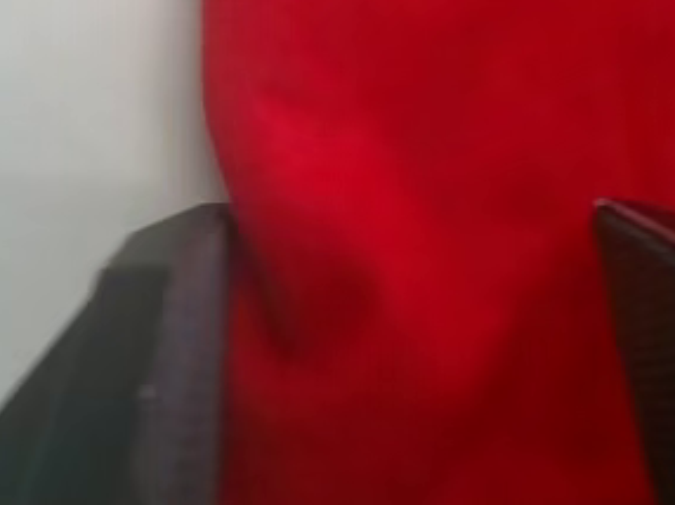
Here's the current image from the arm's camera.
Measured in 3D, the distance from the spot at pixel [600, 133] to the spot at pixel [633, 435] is 3.2 cm.
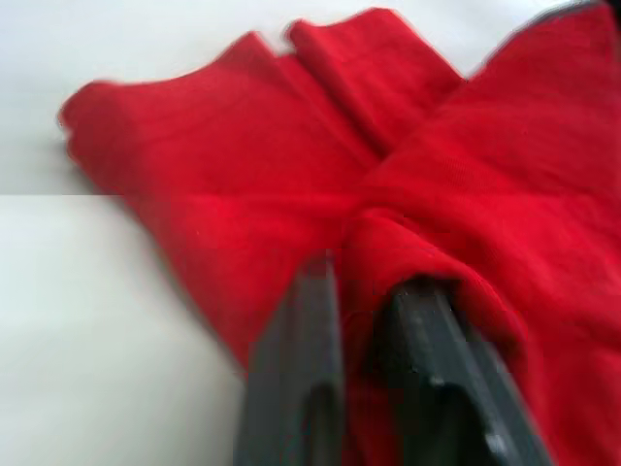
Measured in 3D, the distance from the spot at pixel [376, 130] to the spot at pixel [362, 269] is 8.1 cm.
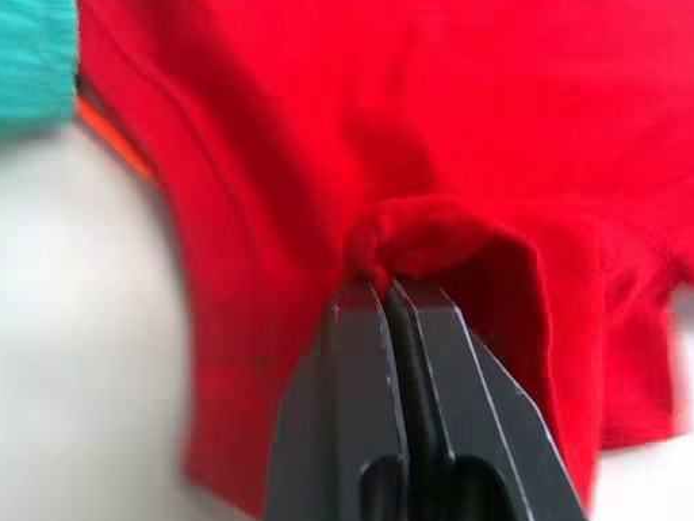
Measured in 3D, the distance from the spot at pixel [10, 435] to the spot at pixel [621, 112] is 18.6 cm.
